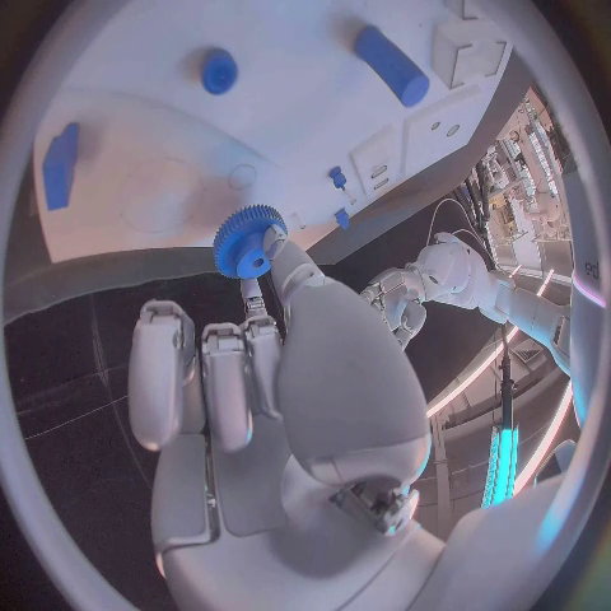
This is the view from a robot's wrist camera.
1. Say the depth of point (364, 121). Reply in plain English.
Point (364, 121) sits about 4.4 inches away.
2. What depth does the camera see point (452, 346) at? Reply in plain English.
38.6 inches, roughly.
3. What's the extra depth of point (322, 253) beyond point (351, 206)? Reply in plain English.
Something like 9.1 inches.
